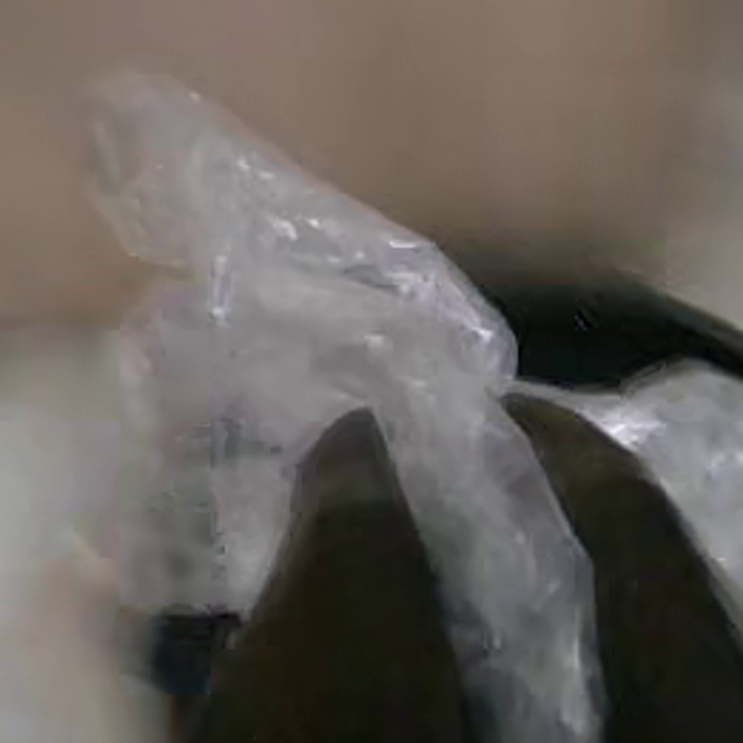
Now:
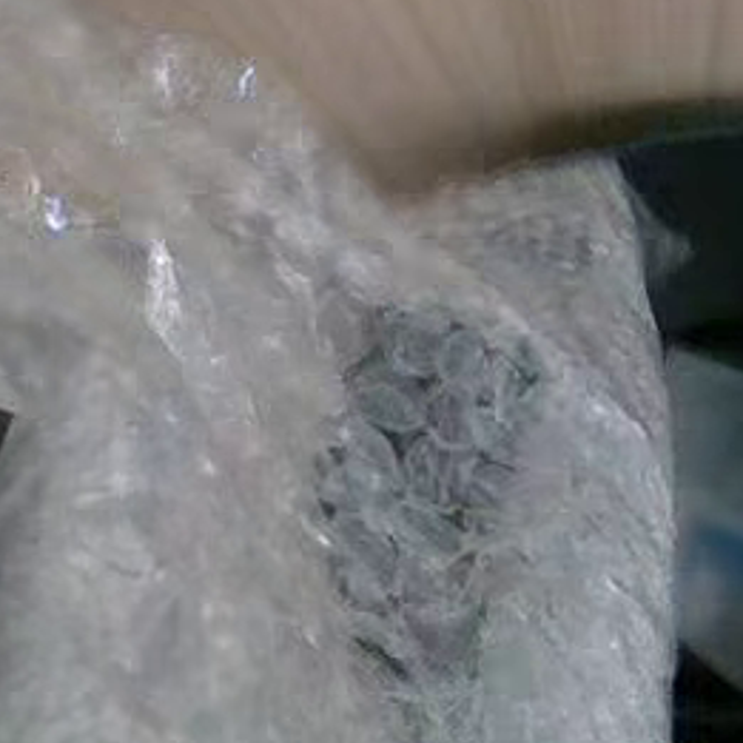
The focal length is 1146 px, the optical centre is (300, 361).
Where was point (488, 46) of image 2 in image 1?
[309, 122]
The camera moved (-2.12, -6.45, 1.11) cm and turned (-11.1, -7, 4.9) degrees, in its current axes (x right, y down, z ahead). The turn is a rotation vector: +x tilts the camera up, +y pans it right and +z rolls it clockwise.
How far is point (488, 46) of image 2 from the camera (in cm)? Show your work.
Same point in image 1: (309, 122)
Lens distortion: small
With the camera's turn undone = (309, 122) rotated by (11.1, 7, -4.9) degrees = (423, -132)
Disparity in y = -132 - 46 = -178 px
Pixels from centre = -132 - 361 = -493 px
Depth = (focal length * move down - pixels from centre * move ahead) / disparity = (1146 * (-6.45) - (-493) * 1.11) / (-178) = (-7391.7 - (-547.23)) / (-178) = -6844.47 / (-178) = 38.5 cm
